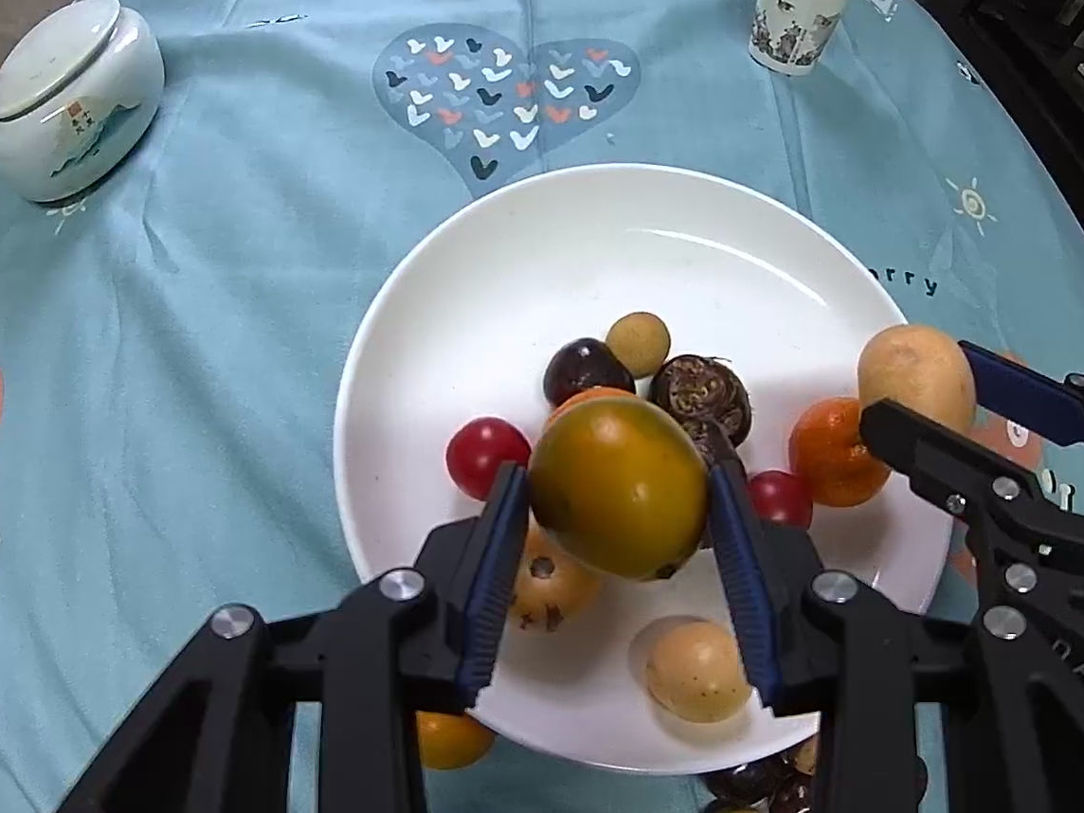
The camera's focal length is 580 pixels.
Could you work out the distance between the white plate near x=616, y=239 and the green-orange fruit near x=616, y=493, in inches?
about 7.0 inches
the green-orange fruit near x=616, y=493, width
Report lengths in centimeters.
about 3.8 centimeters
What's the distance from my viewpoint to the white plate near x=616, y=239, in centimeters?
about 26.9 centimeters
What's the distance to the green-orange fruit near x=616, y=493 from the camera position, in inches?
about 4.2 inches
